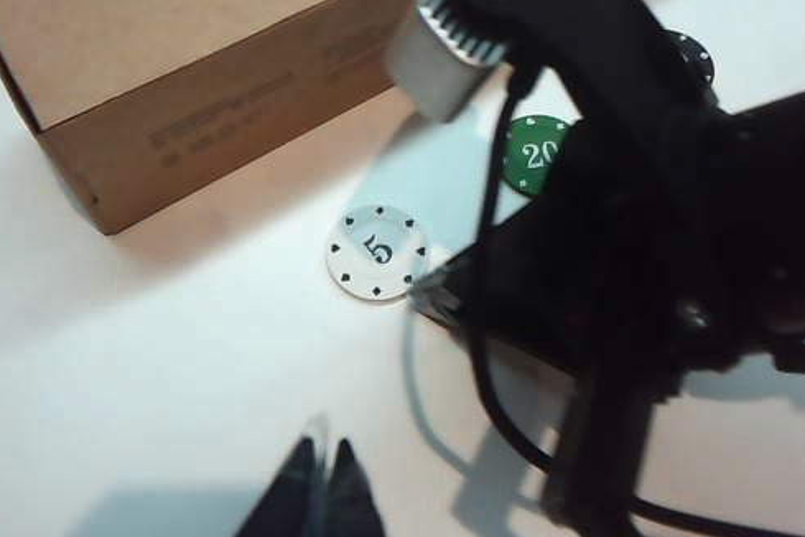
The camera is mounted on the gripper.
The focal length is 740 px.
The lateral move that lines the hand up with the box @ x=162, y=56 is 2.6in left.
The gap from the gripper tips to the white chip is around 7.3in.
